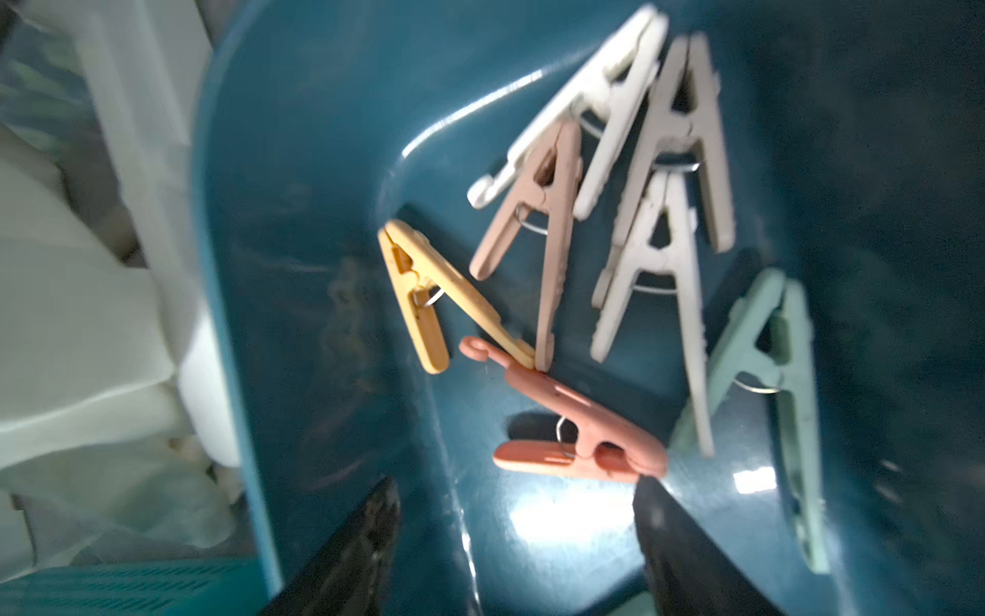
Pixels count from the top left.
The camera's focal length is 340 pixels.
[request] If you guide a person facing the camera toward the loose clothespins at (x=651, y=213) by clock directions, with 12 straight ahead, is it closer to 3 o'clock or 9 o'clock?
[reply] 9 o'clock
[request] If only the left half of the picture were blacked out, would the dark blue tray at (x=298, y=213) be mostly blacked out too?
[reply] yes
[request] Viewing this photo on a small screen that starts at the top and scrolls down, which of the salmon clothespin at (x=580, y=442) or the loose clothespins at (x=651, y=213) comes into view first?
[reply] the loose clothespins
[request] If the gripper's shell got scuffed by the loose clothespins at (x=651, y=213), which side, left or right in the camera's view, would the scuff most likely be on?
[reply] right
